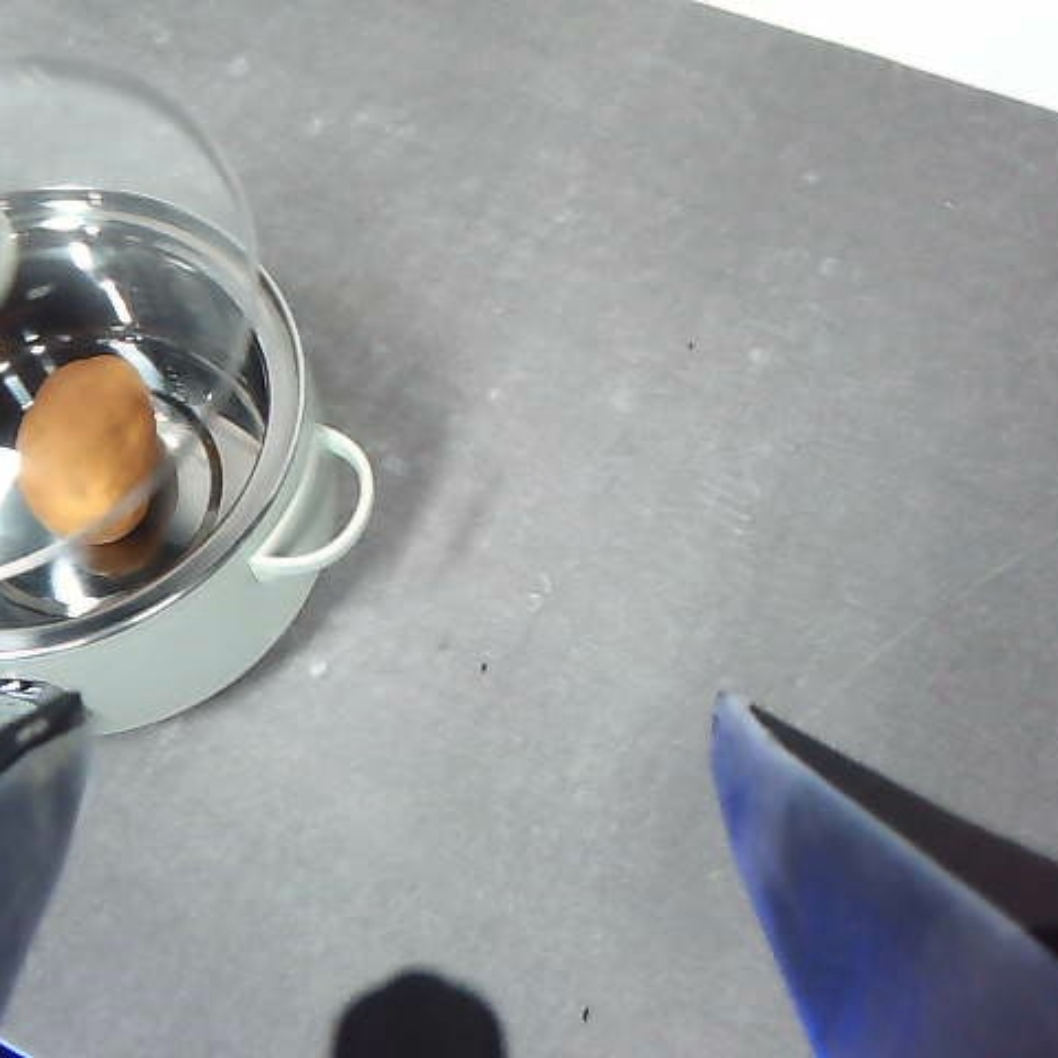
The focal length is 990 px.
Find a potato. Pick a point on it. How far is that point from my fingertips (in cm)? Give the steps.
Where the fingertips would meet: pixel (402, 717), depth ≈ 13.4 cm
Potato: pixel (89, 448), depth ≈ 44.9 cm
Ahead = object depth − fingertip depth = 44.9 − 13.4 = 31.5 cm
Right of the fingertips ≈ -14.2 cm
Down from the fingertips ≈ -6.1 cm
Total distance = √(ahead² + right² + down²) = √(31.5² + (-14.2)² + (-6.1)²) = 35.1 cm
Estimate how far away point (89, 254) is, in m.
0.479
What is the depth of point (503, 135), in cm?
68.0
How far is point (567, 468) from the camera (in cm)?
56.8
